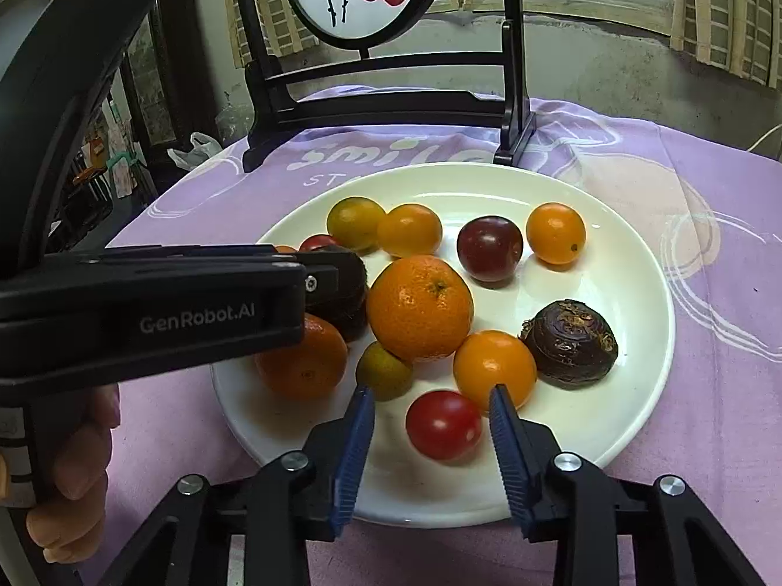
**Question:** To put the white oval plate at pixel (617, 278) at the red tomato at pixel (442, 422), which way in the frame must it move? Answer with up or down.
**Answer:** Down.

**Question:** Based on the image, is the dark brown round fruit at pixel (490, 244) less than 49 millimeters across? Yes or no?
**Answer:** Yes.

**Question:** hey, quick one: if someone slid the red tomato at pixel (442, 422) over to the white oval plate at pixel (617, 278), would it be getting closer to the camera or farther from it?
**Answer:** Farther.

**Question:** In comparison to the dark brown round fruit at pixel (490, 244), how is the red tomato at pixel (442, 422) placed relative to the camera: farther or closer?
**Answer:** Closer.

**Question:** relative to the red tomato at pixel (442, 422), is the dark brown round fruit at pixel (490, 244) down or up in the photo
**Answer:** Up.

